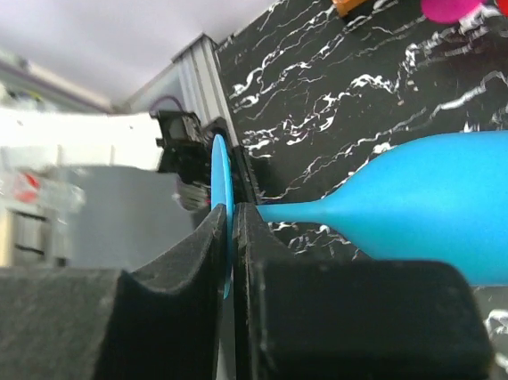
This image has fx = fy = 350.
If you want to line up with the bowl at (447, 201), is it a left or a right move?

Right

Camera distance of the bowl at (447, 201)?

14.8cm

